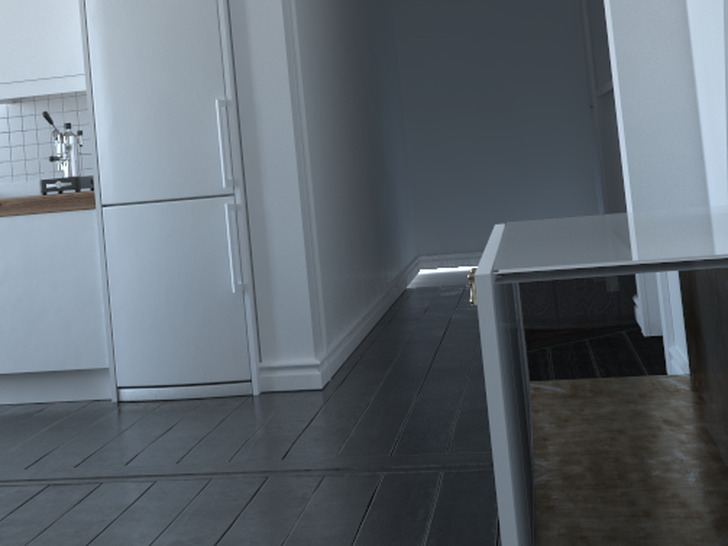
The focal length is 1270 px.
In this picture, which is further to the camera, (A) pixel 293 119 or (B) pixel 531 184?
(B) pixel 531 184

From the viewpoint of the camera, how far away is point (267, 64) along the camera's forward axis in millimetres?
5212

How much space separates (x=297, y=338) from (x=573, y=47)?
520 centimetres

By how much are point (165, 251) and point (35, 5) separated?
1335 millimetres

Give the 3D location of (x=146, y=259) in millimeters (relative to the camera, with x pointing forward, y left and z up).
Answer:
(5268, 897, 50)

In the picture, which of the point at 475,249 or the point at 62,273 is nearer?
the point at 62,273

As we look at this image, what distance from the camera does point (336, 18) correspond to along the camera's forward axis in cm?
674

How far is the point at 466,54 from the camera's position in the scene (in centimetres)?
985

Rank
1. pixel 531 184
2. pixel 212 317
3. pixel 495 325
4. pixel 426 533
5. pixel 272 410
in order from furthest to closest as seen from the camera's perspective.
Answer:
pixel 531 184 > pixel 212 317 > pixel 272 410 > pixel 426 533 > pixel 495 325

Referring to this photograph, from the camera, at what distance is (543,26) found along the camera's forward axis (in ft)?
32.0

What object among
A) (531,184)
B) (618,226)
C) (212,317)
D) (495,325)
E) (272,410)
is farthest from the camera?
(531,184)

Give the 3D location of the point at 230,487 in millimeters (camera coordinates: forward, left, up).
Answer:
(3836, 394, -619)

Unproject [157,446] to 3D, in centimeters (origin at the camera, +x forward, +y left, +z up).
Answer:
(445, 71, -59)

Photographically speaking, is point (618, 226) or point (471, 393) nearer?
point (618, 226)

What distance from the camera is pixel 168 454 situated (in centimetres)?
433

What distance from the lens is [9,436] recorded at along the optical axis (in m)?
4.81

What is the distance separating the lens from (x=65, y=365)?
5.38 metres

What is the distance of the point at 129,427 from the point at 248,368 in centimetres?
65

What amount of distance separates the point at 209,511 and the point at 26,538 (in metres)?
0.49

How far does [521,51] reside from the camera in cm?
980

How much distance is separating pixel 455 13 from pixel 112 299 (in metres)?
5.28

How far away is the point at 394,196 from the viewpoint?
8.82m

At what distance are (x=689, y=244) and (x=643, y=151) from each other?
129 centimetres
